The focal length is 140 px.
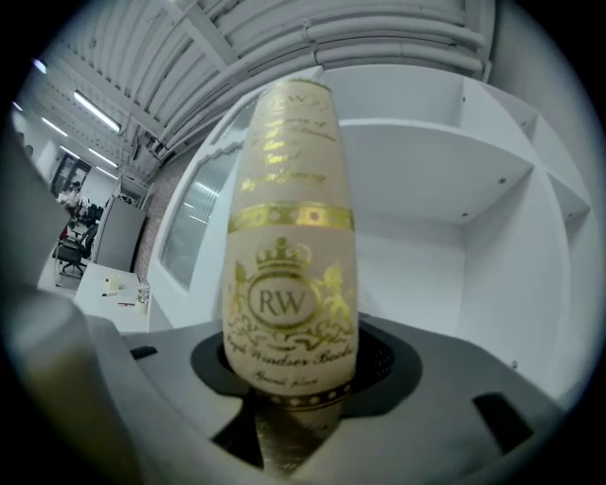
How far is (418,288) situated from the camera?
0.262m

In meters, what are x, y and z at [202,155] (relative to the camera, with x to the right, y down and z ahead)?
(-0.241, -0.202, 0.267)

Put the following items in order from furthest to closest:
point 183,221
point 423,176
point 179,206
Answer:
1. point 179,206
2. point 183,221
3. point 423,176

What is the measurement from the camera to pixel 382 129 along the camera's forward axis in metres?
0.140

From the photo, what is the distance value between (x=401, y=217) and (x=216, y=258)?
1.275 ft

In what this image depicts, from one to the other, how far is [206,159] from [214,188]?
135 millimetres

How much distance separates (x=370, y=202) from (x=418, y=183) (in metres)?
0.114

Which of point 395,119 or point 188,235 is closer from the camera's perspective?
point 395,119

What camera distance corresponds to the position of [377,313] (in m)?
0.279

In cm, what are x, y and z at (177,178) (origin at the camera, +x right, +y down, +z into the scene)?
(-147.3, -72.8, 126.6)

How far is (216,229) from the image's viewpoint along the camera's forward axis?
154mm

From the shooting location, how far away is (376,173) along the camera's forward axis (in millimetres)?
218

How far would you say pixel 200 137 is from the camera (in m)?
1.410

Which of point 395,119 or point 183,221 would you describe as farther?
point 183,221

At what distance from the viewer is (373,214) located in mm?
340

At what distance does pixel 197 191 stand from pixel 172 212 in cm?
9.0

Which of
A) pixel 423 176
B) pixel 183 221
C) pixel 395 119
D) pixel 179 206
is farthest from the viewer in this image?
pixel 179 206

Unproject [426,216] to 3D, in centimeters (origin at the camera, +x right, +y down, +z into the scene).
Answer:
(29.2, -5.8, 27.7)

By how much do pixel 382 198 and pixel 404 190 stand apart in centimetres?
5.2

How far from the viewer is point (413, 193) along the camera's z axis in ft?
0.750

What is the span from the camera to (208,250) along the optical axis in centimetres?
15.0

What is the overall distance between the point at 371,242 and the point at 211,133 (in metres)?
0.534
